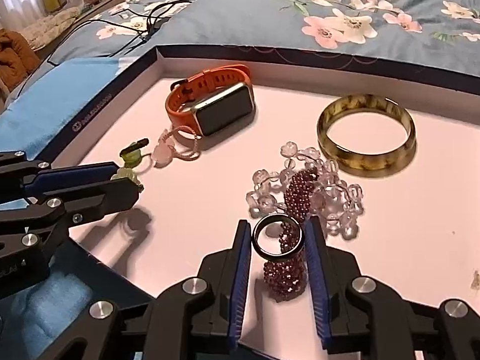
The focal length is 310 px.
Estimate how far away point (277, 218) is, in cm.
14.6
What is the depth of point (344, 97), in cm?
20.2
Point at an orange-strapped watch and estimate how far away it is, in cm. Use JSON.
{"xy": [212, 99], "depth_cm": 19.5}
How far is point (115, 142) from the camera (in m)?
0.224
